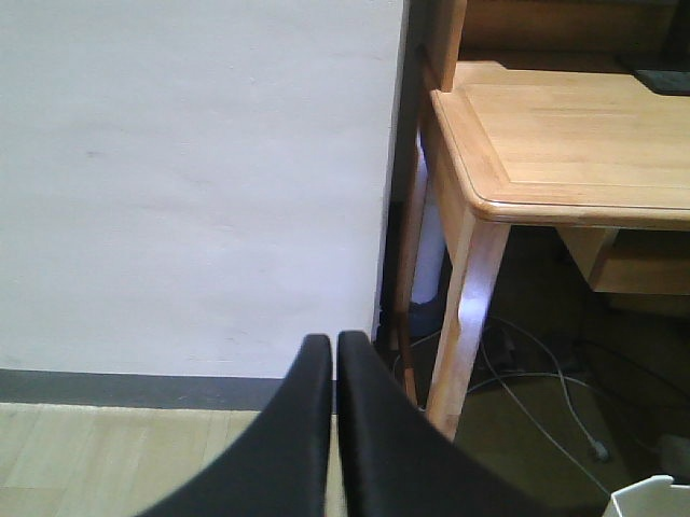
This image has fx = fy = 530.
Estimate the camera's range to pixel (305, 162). Depth: 84.5 cm.
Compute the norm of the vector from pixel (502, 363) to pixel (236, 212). They're about 83.2 cm apart.
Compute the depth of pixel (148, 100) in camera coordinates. Approximately 79.1 cm.
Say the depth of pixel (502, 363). Somewhere near 136.0 cm.
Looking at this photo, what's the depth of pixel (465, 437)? Its depth is about 119.3 cm.
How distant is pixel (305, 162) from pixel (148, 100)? They're about 24.9 cm apart.
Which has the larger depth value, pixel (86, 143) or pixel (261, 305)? Pixel (261, 305), by depth.
